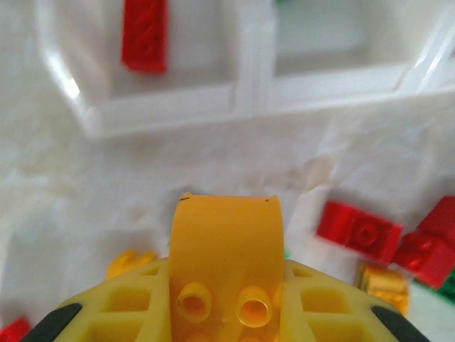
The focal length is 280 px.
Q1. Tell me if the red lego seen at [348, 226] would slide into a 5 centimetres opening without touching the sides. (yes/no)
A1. yes

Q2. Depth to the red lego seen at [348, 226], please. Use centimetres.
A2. 21.1

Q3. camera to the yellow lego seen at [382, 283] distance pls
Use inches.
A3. 8.3

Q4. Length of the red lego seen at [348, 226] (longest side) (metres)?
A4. 0.060

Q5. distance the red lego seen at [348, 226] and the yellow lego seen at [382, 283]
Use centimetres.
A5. 5.1

